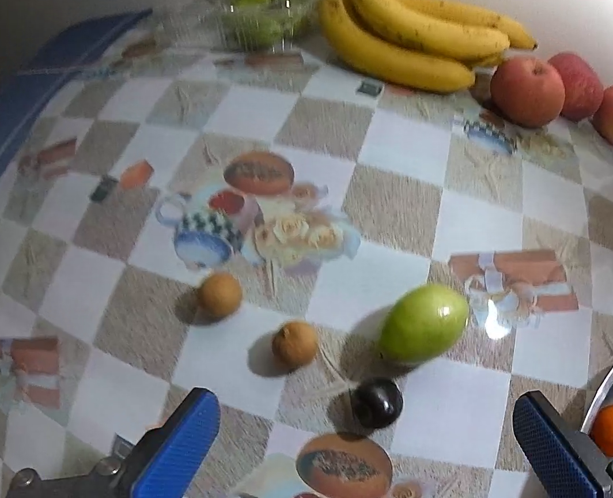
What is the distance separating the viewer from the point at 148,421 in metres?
0.180

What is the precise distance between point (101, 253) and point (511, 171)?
0.330 meters

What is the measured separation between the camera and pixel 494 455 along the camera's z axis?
6.34 inches

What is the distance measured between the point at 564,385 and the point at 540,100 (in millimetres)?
242

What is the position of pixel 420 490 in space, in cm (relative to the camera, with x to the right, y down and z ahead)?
(6.0, 13.5, 15.6)

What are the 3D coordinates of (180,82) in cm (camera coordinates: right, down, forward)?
(-13.2, -16.9, 31.6)

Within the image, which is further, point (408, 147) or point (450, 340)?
point (408, 147)

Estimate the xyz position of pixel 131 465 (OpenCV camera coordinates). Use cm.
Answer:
(-4.5, 5.0, 6.6)

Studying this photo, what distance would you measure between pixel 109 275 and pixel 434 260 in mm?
226

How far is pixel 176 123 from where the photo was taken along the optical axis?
288 mm

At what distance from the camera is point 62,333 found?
20.7 centimetres

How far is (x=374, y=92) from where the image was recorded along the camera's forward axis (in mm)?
297

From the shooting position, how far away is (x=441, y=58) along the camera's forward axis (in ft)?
0.910

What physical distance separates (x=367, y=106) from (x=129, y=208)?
211 millimetres

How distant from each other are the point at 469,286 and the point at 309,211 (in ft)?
0.390

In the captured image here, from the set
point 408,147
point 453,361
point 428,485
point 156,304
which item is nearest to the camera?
point 428,485

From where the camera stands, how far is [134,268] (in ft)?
0.747

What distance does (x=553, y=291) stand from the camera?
8.10 inches

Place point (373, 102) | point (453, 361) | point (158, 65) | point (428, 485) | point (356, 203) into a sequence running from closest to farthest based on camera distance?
point (428, 485) < point (453, 361) < point (356, 203) < point (373, 102) < point (158, 65)

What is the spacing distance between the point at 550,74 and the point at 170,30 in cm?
41.0

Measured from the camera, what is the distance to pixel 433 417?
6.92 inches

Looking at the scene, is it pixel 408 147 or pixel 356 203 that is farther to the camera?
pixel 408 147

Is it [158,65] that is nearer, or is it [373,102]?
[373,102]
